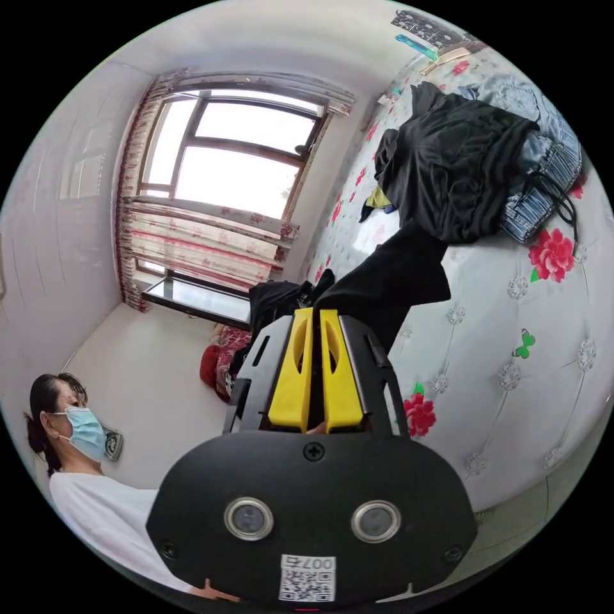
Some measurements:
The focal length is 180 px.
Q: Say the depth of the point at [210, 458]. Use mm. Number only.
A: 40
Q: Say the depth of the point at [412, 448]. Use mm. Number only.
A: 42
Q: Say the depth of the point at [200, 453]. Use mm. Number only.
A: 41
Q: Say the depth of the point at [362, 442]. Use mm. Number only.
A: 46
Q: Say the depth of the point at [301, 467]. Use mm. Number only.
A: 40
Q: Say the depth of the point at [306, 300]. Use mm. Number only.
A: 1047
